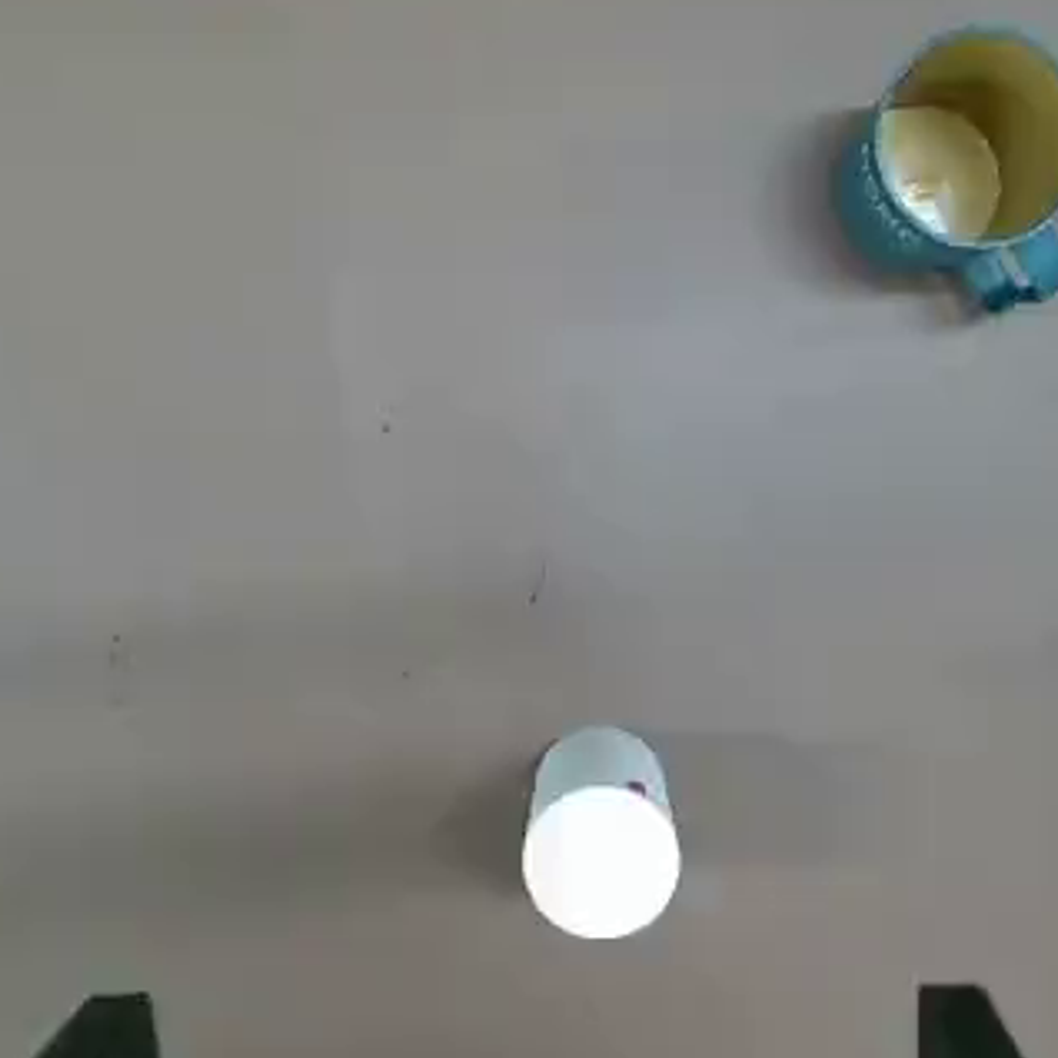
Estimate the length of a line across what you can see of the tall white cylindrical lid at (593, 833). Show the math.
Actual span ≈ 5.5 cm
Opposite edges: (527, 833), (673, 833)
Span in the image = 673 − 527 = 146 px
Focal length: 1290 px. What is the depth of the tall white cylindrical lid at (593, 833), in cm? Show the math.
Depth = focal length × actual span / span in the image = 1290 × 5.5 / 146 = 48.6 cm
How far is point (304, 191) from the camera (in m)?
0.57
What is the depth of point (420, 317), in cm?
57.3
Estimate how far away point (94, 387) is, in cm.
57.4
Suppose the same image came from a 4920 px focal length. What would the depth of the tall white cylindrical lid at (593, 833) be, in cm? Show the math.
Depth = focal length × actual span / span in the image = 4920 × 5.5 / 146 = 185.3 cm
